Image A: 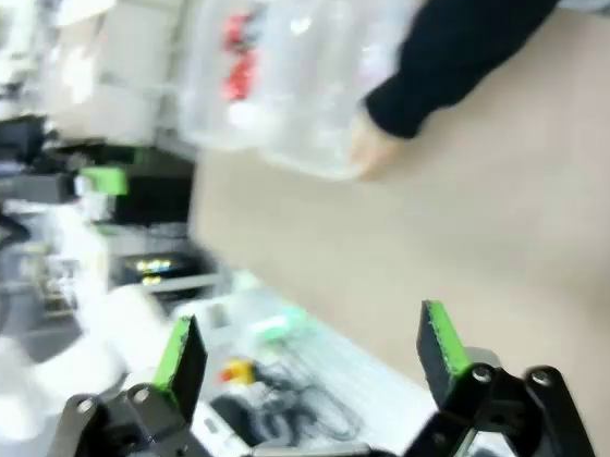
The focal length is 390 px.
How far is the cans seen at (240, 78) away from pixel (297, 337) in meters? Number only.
0.61

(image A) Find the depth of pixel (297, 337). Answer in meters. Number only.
0.94

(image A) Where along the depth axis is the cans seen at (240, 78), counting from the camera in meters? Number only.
0.76

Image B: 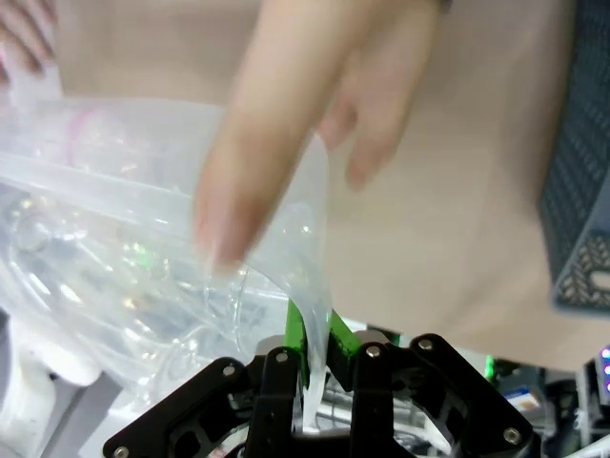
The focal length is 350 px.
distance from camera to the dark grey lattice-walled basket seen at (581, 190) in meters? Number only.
0.20

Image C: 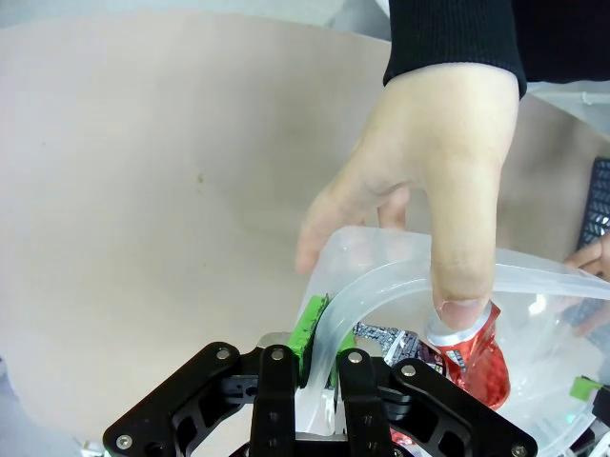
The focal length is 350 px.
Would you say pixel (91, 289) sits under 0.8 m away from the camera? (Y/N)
Y

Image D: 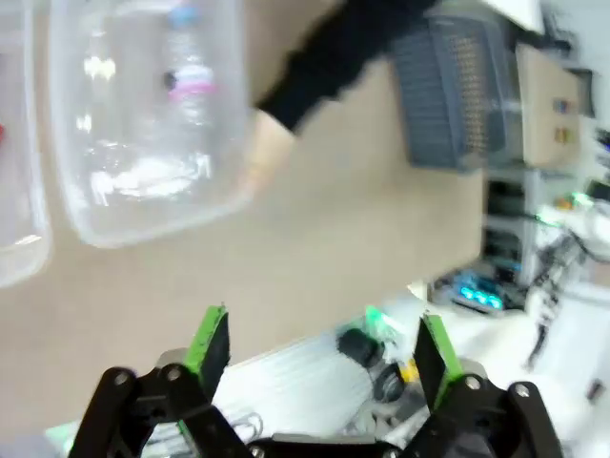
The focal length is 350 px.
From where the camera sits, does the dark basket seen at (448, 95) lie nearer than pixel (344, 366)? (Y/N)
Y

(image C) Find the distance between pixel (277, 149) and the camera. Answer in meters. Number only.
0.34

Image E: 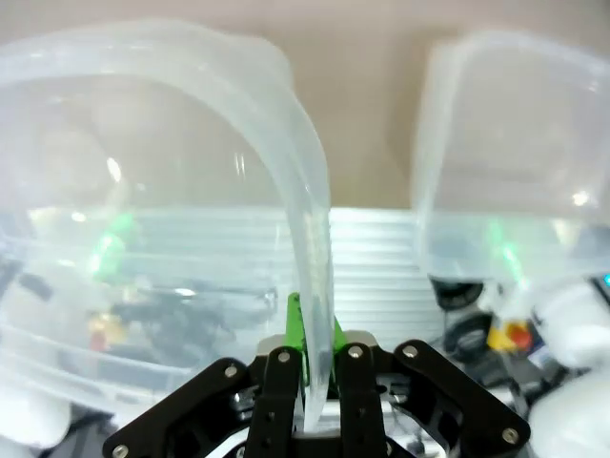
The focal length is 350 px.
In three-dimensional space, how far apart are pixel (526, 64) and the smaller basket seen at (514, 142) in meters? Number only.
0.08

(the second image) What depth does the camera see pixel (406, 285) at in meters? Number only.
0.44

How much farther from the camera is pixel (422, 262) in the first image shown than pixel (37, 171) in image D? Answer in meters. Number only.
0.21

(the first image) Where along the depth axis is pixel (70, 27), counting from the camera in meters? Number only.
1.91

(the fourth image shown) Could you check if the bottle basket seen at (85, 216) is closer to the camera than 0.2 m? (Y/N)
N

